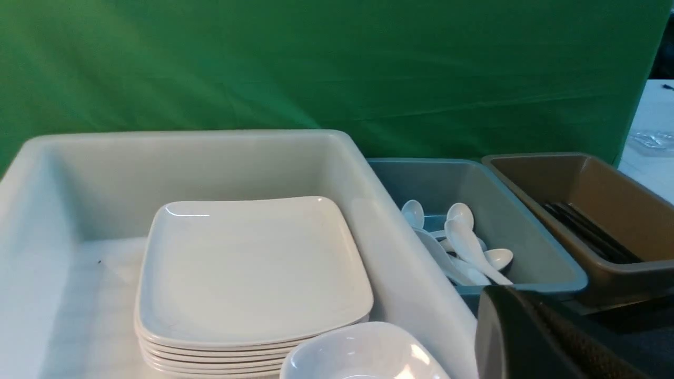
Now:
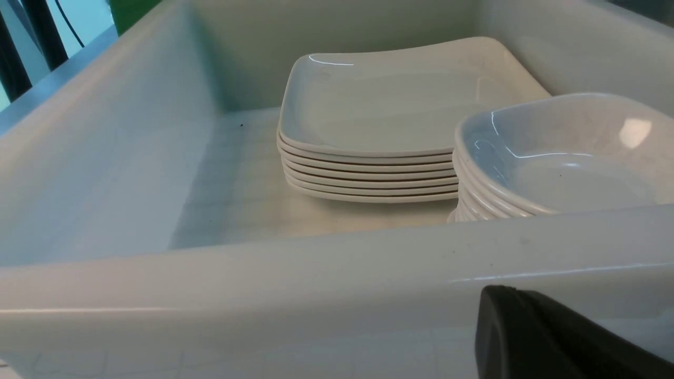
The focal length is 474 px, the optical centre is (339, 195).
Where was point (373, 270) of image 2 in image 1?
out of view
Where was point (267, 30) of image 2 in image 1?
[131, 173]
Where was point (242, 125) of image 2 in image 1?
[100, 262]
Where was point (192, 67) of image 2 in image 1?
[51, 214]
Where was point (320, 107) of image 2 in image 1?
[178, 272]
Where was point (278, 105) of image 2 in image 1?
[138, 235]
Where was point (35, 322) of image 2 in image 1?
out of view
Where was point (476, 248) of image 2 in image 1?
out of view
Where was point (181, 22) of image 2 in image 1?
[41, 174]
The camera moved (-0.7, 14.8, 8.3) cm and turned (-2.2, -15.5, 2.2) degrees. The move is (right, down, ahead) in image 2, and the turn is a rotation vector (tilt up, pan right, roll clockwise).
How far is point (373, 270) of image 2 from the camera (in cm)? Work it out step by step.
Match in image 1: out of view, so can't triangulate
Estimated depth ≈ 13.6 cm
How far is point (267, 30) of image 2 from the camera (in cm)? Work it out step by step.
Match in image 1: (131, 173)
Lens distortion: small
Without the rotation = (131, 173) rotated by (2.2, 15.5, -2.2) degrees = (270, 162)
Parallax in y = 162 − 30 = 132 px
Pixels from centre = 162 − 195 = -33 px
Depth = (focal length × move down − pixels from centre × move ahead) ÷ parallax = (474 × 14.8 − (-33) × 8.3) ÷ 132 = (7015.2 − (-273.9)) ÷ 132 = 7289.1 ÷ 132 = 55.2 cm
